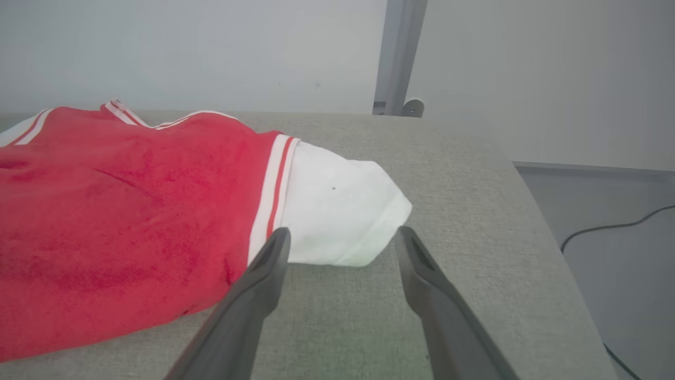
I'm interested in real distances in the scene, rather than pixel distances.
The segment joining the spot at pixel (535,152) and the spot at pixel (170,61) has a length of 35.5 inches.
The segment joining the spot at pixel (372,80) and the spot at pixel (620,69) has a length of 22.4 inches.
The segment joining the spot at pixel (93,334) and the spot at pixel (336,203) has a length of 6.8 inches.
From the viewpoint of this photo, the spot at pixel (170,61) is 17.0 inches away.
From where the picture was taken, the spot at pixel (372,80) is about 19.3 inches away.
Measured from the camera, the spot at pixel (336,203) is 7.6 inches away.
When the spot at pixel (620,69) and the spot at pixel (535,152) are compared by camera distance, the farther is the spot at pixel (535,152).
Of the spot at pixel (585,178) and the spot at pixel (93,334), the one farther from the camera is the spot at pixel (585,178).
